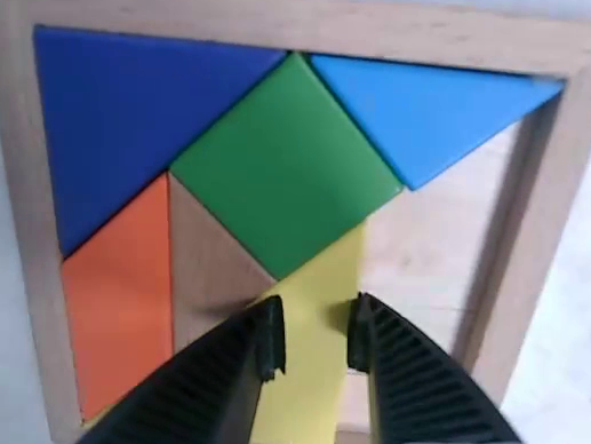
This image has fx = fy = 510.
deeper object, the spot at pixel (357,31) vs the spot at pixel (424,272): the spot at pixel (424,272)
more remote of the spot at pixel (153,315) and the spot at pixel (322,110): the spot at pixel (153,315)
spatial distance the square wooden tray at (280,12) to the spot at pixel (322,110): 2.0 cm
